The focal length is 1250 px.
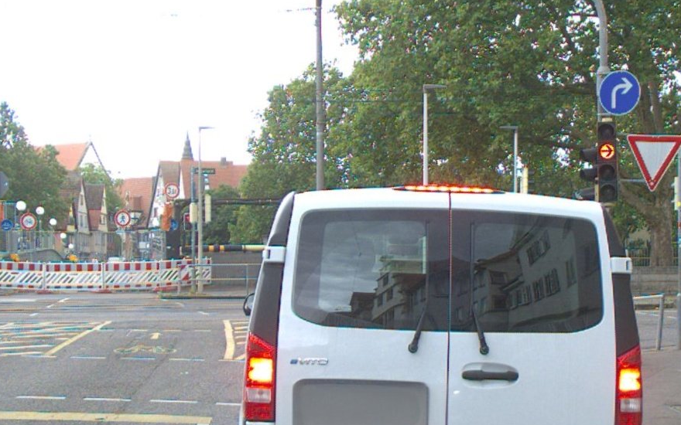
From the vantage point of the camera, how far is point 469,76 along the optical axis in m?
49.1

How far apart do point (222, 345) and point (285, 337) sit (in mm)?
18269

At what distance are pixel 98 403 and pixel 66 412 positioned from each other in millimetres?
918

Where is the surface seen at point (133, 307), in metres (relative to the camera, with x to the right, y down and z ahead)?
(-6.30, 2.75, 38.18)

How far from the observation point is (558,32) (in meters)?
46.5

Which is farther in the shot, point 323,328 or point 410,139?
point 410,139

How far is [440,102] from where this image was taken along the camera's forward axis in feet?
138

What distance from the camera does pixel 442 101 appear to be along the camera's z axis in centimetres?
4215

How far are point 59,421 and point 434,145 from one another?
39.7m

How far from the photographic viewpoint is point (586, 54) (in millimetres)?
48038

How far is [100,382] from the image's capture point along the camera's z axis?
53.6 ft

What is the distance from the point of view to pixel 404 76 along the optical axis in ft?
137

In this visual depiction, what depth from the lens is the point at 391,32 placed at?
44109 mm

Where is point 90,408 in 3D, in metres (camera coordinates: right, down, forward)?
(-2.70, 2.03, 13.56)

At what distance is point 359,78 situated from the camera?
43704 millimetres

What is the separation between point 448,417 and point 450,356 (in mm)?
246

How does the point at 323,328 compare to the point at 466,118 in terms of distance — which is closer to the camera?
the point at 323,328

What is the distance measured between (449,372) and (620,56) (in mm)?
38857

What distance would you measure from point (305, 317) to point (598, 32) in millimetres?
42956

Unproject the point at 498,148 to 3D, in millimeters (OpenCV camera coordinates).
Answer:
(6164, -2351, 48695)
